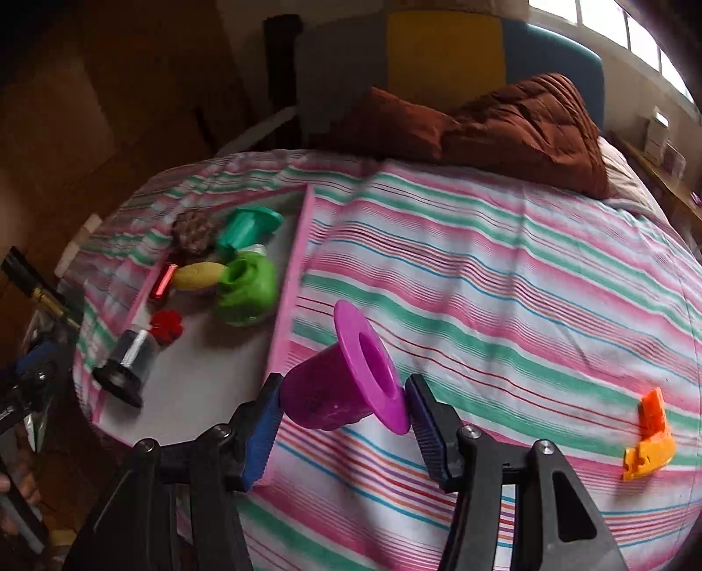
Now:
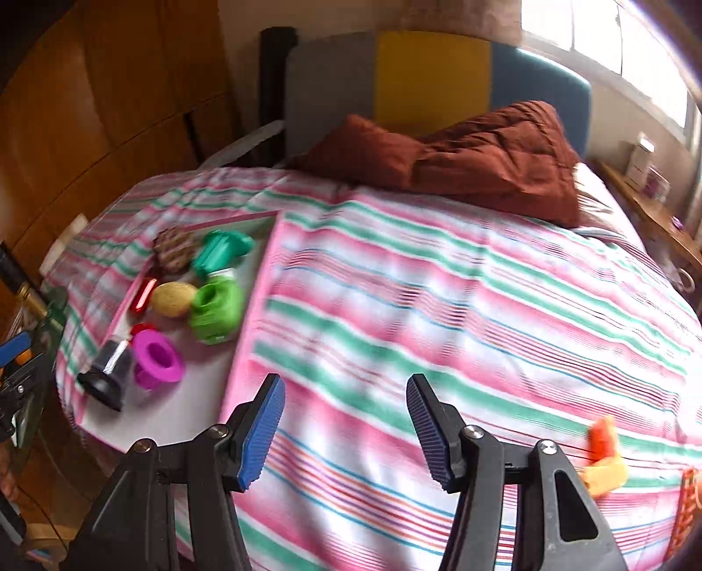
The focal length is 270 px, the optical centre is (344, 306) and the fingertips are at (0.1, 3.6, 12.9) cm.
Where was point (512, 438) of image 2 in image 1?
[571, 413]
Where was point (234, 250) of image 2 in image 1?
[262, 226]
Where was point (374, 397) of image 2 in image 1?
[431, 374]
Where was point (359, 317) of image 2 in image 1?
[406, 289]
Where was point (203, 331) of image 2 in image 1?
[234, 312]
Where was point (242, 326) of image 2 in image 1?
[278, 305]
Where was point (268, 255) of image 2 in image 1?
[300, 230]
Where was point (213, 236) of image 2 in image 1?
[237, 212]
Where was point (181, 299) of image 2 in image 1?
[208, 277]
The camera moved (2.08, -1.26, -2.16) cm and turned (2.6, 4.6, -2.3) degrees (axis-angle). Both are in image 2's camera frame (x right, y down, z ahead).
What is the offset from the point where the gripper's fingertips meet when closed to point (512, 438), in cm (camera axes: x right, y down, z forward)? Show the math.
In image 1: (571, 413)
Lens distortion: too large to triangulate
Estimated depth ≈ 16.8 cm
Right of the camera ≈ 13.6 cm
Down from the camera ≈ 10.6 cm
From the fingertips = (right, down, depth) - fingertips = (13.6, 10.6, 16.8) - (0.1, 3.6, 12.9) = (13.5, 7.0, 3.9) cm
Between the fingers? no
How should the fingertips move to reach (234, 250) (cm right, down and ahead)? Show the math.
In image 1: (262, 226)
Lens distortion: small
With the camera's turn undone = (262, 226) rotated by (-2.6, -4.6, 2.3) degrees = (242, 233)
Disparity in y = 233 - 250 = -17 px
Pixels from centre = 233 - 306 = -73 px
Depth = (focal length · move down - pixels from centre · move ahead) / disparity = (270 · (-1.26) - (-73) · (-2.16)) / (-17) = (-340.2 - 157.68) / (-17) = -497.88 / (-17) = 29.3 cm
Right of the camera ≈ -12.9 cm
Down from the camera ≈ -6.6 cm
From the fingertips = (right, down, depth) - fingertips = (-12.9, -6.6, 29.3) - (0.1, 3.6, 12.9) = (-13.0, -10.2, 16.4) cm
Between the fingers? no
